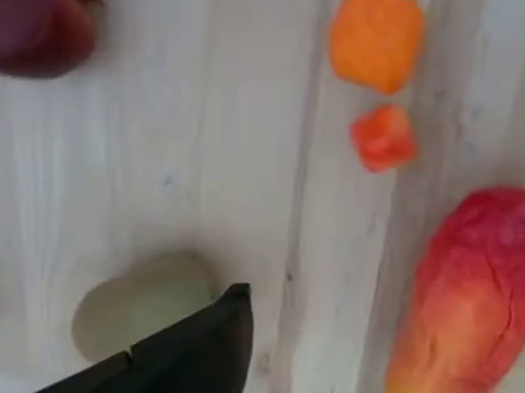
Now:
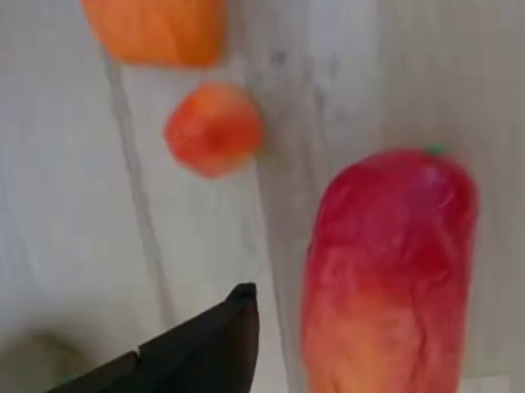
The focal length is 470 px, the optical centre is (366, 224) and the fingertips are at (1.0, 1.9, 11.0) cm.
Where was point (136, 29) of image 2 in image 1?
[368, 64]
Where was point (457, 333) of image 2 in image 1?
out of view
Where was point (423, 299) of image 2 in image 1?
[514, 298]
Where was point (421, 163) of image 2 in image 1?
out of view
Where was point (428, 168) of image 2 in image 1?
out of view
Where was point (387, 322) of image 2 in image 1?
[486, 307]
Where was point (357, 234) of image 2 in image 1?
[480, 242]
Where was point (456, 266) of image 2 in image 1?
out of view
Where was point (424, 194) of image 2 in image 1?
out of view
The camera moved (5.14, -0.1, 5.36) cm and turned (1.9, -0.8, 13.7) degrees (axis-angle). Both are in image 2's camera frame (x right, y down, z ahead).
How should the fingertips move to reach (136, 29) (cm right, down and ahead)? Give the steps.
In image 1: (368, 64)
Lens distortion: small
Without the rotation = (368, 64) rotated by (-1.9, 0.8, -13.7) degrees = (339, 84)
Disparity in x = 339 - 136 = 203 px
Pixels from centre = 339 - 366 = -27 px
Depth = (focal length * move right - pixels from centre * move ahead) / disparity = (470 * 5.14 - (-27) * 5.36) / 203 = (2415.8 - (-144.72)) / 203 = 2560.52 / 203 = 12.6 cm
Right of the camera = (x - centre x) * depth / focal length = (136 - 366) * 12.6 / 470 = -6.2 cm
Down from the camera = (y - centre y) * depth / focal length = (29 - 224) * 12.6 / 470 = -5.2 cm
Offset = (right, down, depth) - fingertips = (-6.2, -5.2, 12.6) - (1.0, 1.9, 11.0) = (-7.2, -7.1, 1.6) cm
Between the fingers? no
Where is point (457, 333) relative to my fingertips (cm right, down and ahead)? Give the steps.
In image 1: out of view, so can't triangulate
Estimated depth ~ 13.7 cm
Right of the camera = (x - centre x) * depth / focal length = (457 - 366) * 13.7 / 470 = 2.7 cm
Down from the camera = (y - centre y) * depth / focal length = (333 - 224) * 13.7 / 470 = 3.2 cm
Offset = (right, down, depth) - fingertips = (2.7, 3.2, 13.7) - (1.0, 1.9, 11.0) = (1.7, 1.3, 2.7) cm
Between the fingers? no
